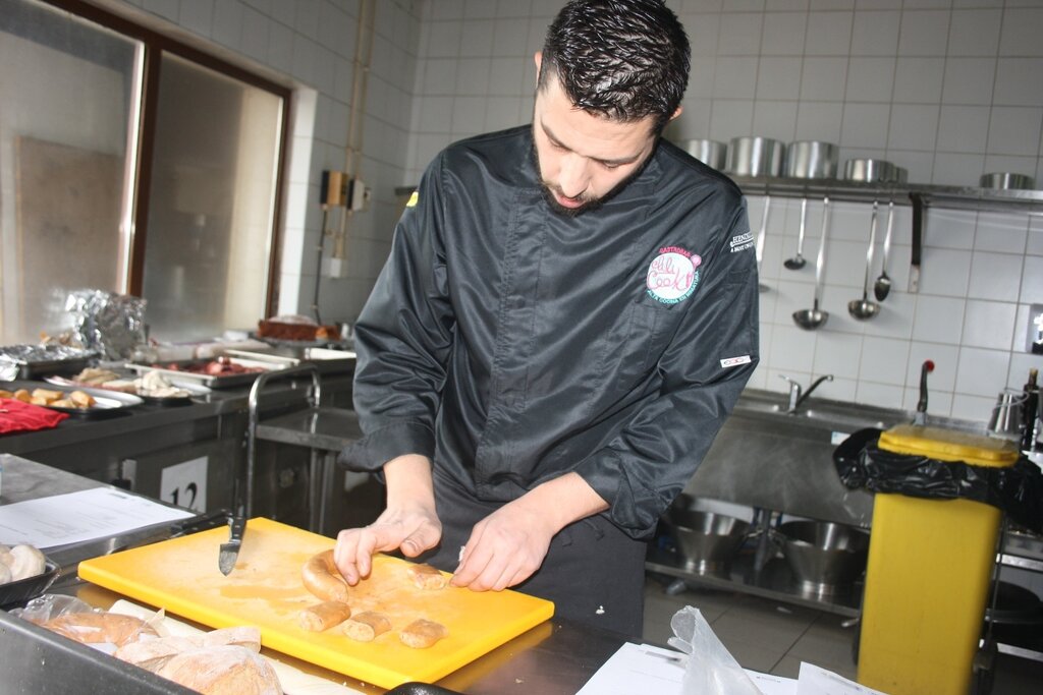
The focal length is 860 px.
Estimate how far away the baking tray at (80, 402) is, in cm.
239.6
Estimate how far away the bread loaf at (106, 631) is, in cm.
82.9
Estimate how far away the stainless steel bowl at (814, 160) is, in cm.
387.5
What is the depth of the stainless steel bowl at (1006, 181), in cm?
359.2
